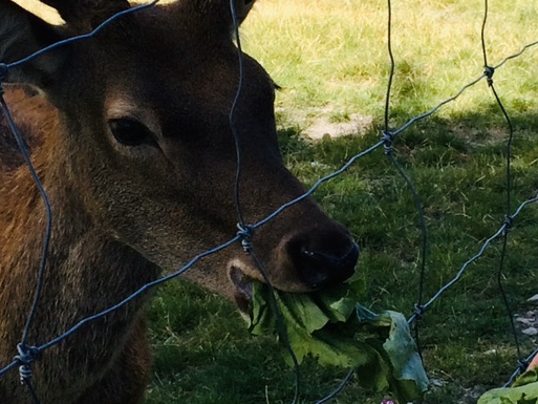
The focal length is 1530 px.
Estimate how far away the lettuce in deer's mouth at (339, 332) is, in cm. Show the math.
Edges: (251, 296), (427, 377)
Physical span ≈ 31.5 cm
Apparent span = sqrt((427 - 251)^2 + (377 - 296)^2) = 194 px
Depth = focal length * physical span / apparent span = 1530 * 31.5 / 194 = 248.4 cm
